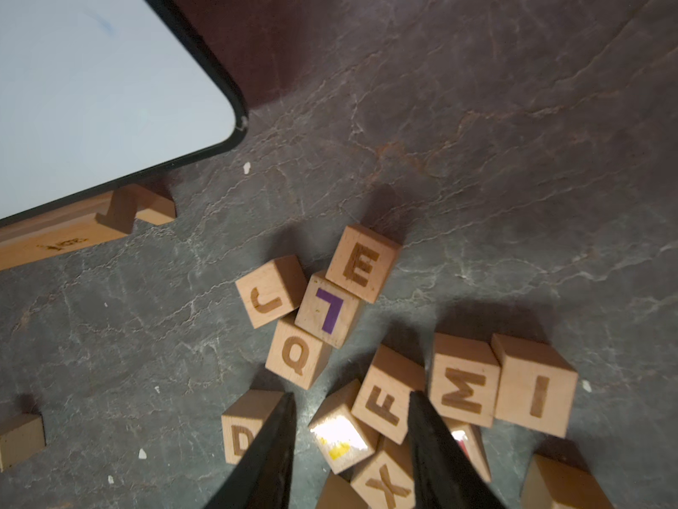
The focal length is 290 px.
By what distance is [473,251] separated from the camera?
15.8 centimetres

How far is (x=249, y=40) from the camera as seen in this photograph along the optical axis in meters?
0.188

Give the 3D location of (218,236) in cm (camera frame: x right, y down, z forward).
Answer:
(-8.6, -1.3, 20.9)

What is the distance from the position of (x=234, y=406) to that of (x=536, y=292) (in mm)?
193

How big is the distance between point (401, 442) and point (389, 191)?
0.437 ft

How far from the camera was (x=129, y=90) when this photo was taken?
0.371ft

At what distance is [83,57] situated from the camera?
10.1 cm

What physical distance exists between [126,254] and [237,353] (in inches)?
4.78

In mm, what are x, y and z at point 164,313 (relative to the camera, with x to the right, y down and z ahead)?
(-136, 43, 230)

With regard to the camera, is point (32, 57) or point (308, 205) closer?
point (32, 57)

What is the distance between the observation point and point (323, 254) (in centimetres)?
18.6

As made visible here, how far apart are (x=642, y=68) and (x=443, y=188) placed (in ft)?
0.335

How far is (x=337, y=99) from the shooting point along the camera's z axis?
17.4cm

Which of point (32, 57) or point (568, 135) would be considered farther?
point (568, 135)

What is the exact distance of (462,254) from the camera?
160mm

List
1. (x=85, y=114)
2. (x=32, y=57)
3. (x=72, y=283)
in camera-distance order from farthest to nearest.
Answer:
(x=72, y=283) → (x=85, y=114) → (x=32, y=57)

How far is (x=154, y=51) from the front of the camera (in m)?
0.100

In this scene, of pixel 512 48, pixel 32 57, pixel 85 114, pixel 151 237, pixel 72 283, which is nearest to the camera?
pixel 32 57

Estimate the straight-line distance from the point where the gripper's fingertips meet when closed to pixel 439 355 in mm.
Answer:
63

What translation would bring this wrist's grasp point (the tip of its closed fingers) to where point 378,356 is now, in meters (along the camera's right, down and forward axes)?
(0.018, 0.004, 0.065)

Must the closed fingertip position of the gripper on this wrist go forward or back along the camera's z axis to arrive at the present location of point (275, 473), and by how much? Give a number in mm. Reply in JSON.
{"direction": "back", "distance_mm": 24}

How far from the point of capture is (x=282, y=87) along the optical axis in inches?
7.26

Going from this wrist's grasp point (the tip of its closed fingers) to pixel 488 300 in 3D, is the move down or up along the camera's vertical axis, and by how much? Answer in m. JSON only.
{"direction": "up", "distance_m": 0.025}

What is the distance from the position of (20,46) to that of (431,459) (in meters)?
0.173

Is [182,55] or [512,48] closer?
[182,55]

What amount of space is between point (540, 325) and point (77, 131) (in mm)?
243

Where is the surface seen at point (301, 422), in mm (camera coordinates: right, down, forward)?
(-26, 109, 201)
